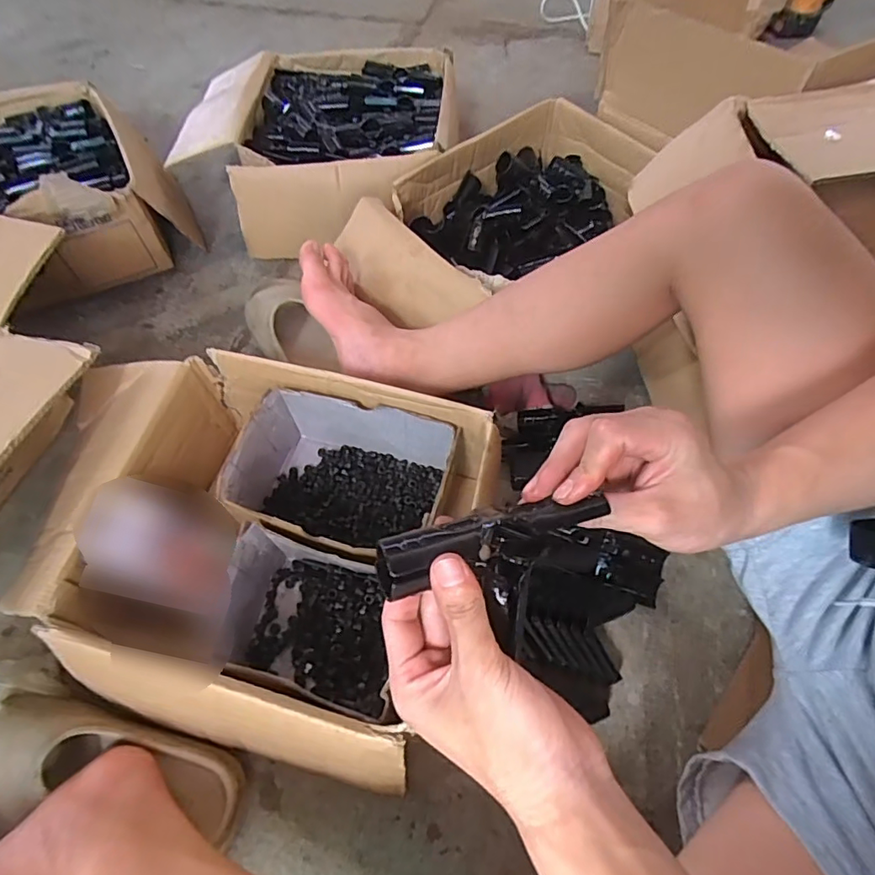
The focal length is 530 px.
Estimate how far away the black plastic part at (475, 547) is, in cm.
28.8
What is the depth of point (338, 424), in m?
0.508
